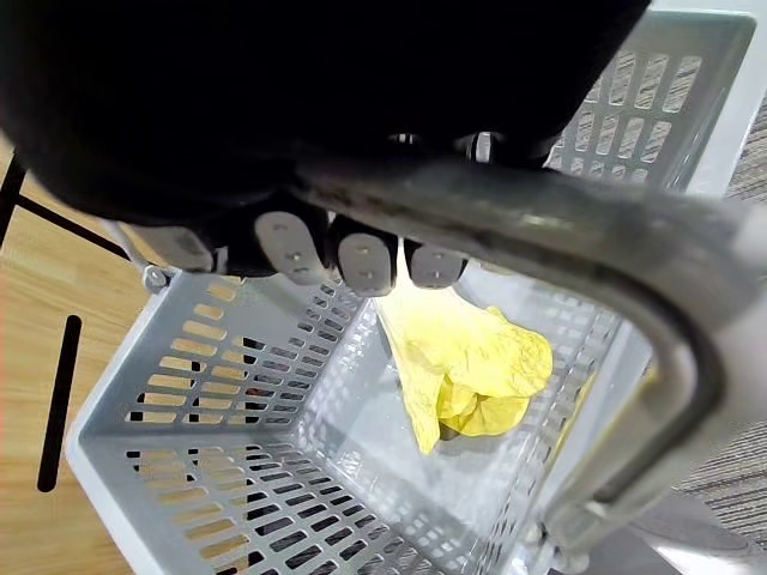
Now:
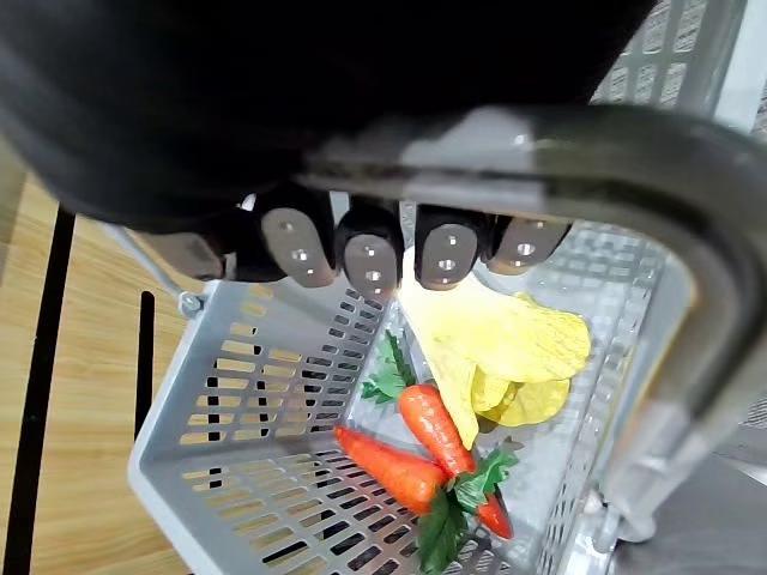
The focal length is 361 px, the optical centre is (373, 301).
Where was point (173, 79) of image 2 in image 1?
on the gripper
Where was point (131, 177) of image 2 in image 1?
on the gripper
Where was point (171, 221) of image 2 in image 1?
on the gripper
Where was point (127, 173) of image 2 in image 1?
on the gripper
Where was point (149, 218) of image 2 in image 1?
on the gripper
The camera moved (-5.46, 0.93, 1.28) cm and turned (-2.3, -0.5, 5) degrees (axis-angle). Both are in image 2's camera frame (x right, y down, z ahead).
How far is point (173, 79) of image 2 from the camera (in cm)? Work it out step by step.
Same point in image 1: it moves with the camera, so can't triangulate
Depth ≈ 4.6 cm
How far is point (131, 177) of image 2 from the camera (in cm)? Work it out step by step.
Same point in image 1: it moves with the camera, so can't triangulate
Depth ≈ 5.5 cm
